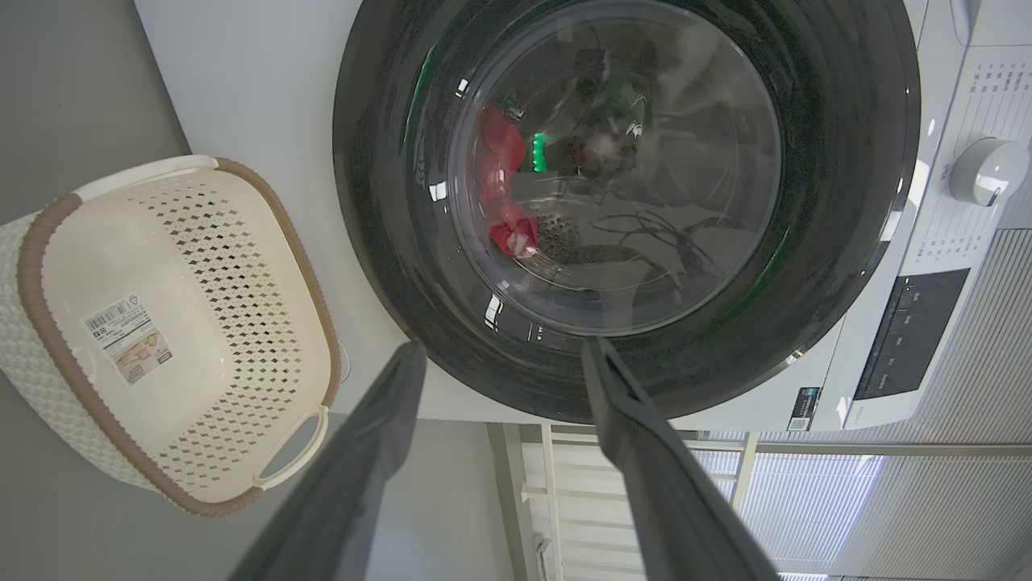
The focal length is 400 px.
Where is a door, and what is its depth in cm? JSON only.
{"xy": [387, 160], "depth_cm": 32.5}
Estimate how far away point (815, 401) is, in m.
0.406
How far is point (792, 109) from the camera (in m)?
0.286
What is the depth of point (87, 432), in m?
0.232
